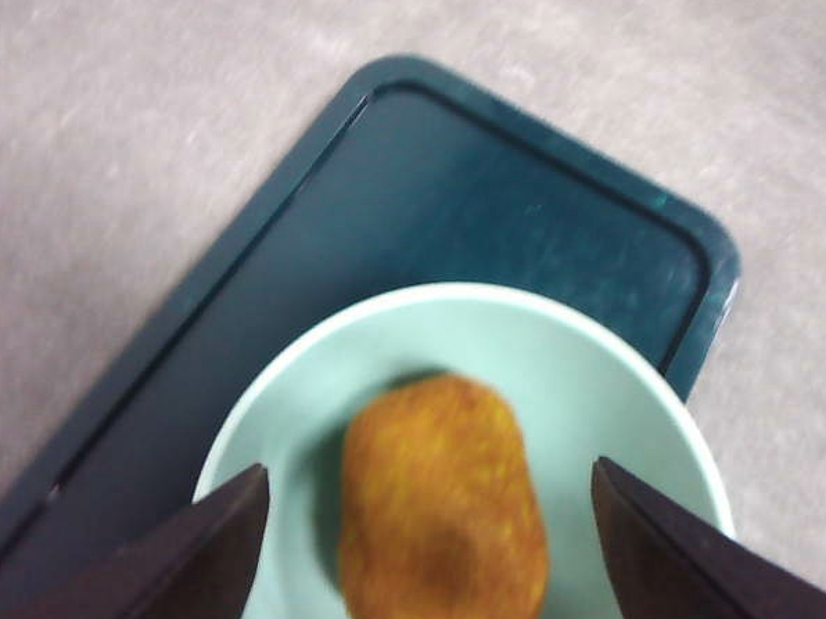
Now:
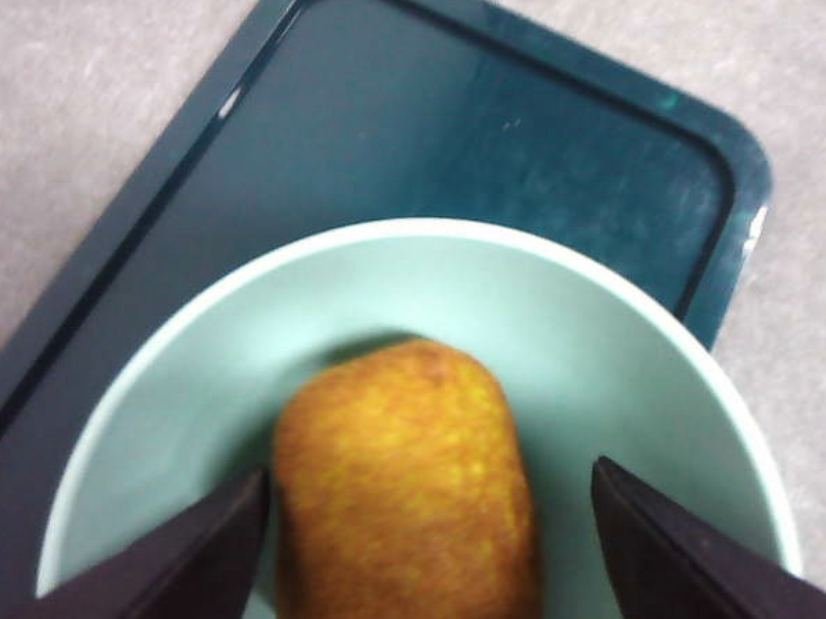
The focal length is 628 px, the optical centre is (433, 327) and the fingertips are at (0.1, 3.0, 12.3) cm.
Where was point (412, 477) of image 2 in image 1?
[453, 476]
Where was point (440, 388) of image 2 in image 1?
[472, 411]
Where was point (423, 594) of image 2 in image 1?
[461, 564]
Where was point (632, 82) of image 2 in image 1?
[632, 183]
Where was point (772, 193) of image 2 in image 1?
[741, 279]
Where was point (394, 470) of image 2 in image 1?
[439, 470]
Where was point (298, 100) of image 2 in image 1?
[364, 177]
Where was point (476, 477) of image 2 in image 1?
[500, 476]
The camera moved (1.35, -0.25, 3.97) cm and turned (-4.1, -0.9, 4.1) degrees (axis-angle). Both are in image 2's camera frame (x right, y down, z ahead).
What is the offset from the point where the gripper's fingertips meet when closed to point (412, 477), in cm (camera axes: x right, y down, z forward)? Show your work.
In image 1: (453, 476)
Lens distortion: small
Corrected for the turn = (453, 476) rotated by (4.1, 0.9, -4.1) degrees = (471, 427)
Shift in x = 471 − 412 = 59 px
Pixels from centre = 471 − 433 = 38 px
Depth = (focal length × move right − pixels from centre × move ahead) ÷ shift = (628 × 1.35 − 38 × 3.97) ÷ 59 = (847.8 − 150.86) ÷ 59 = 696.94 ÷ 59 = 11.8 cm
Right of the camera = (x − centre x) × depth ÷ focal length = (412 − 433) × 11.8 ÷ 628 = -0.4 cm
Down from the camera = (y − centre y) × depth ÷ focal length = (477 − 327) × 11.8 ÷ 628 = 2.8 cm
Offset = (right, down, depth) − fingertips = (-0.4, 2.8, 11.8) − (0.1, 3.0, 12.3) = (-0.5, -0.2, -0.5) cm
Between the fingers? yes
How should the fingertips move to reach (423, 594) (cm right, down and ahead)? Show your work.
In image 1: (461, 564)
Lens distortion: small
Corrected for the turn = (461, 564) rotated by (4.1, 0.9, -4.1) degrees = (485, 511)
Shift in y = 511 − 594 = -83 px
Pixels from centre = 511 − 327 = 184 px
Depth = (focal length × move down − pixels from centre × move ahead) ÷ shift = (628 × (-0.25) − 184 × 3.97) ÷ (-83) = (-157 − 730.48) ÷ (-83) = -887.48 ÷ (-83) = 10.7 cm
Right of the camera = (x − centre x) × depth ÷ focal length = (423 − 433) × 10.7 ÷ 628 = -0.2 cm
Down from the camera = (y − centre y) × depth ÷ focal length = (594 − 327) × 10.7 ÷ 628 = 4.5 cm
Offset = (right, down, depth) − fingertips = (-0.2, 4.5, 10.7) − (0.1, 3.0, 12.3) = (-0.3, 1.5, -1.6) cm
Between the fingers? yes
